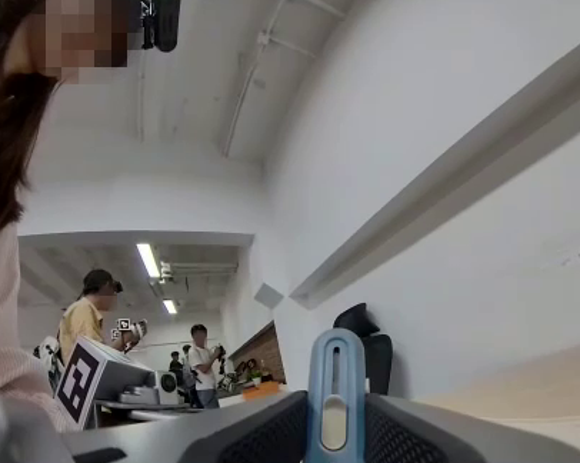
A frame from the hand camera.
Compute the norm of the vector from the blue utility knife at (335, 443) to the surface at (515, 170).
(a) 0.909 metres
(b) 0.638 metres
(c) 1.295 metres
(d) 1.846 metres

a

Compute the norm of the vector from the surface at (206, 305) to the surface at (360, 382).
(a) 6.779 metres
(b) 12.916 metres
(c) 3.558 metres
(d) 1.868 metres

a

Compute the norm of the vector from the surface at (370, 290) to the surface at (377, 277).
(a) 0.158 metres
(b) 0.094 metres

b

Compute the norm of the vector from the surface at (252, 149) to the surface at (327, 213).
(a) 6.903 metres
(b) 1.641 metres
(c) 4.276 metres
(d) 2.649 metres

b

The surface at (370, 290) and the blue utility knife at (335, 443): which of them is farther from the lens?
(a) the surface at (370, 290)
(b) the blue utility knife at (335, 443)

a

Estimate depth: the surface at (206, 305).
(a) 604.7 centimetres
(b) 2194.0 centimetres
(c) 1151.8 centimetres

a

